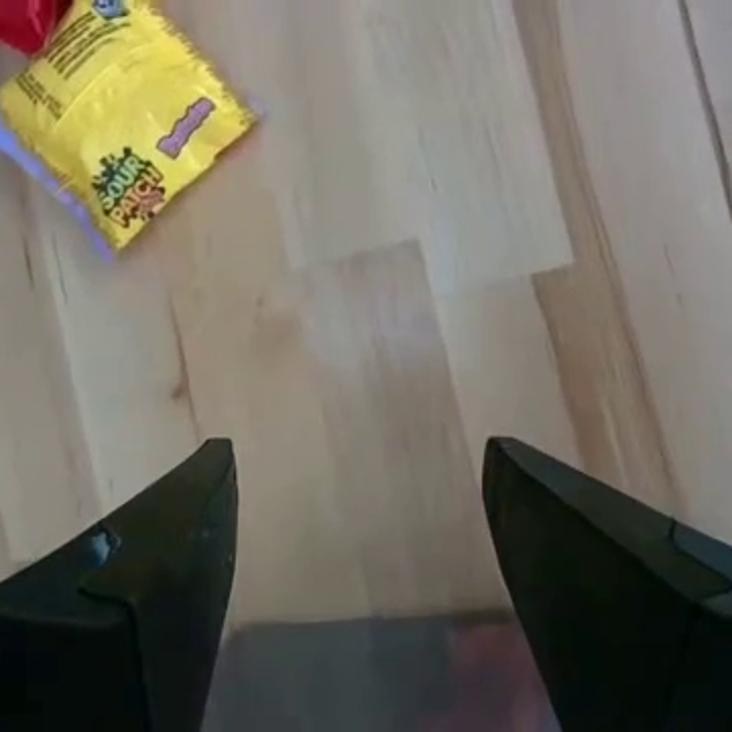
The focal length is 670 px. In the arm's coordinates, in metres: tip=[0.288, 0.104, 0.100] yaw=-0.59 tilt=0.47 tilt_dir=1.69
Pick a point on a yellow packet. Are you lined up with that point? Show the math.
Yellow packet: at (118, 110)
Going straight down, the gripper lands at: (454, 417)
Error right in the picture ≈ -0.104 m
Error up in the picture ≈ 0.099 m
Picture right, in the arm's axes = (cos(yaw), sin(yaw)) = (cos(-0.59), sin(-0.59)) = (0.831, -0.556)
Picture up, in the arm's axes = (-sin(yaw), cos(yaw)) = (0.556, 0.831)
Move = error right * picture right + error up * picture up = -0.104 * (0.831, -0.556) + 0.099 * (0.556, 0.831) = (-0.031, 0.140) m
New position = tip + move = (0.288, 0.104) + (-0.031, 0.140) = (0.257, 0.244) m
Distance to move = sqrt((-0.031)^2 + 0.140^2) = 0.143 m
Lined up (within 0.02 m)? 0.143 >= 0.02, so no
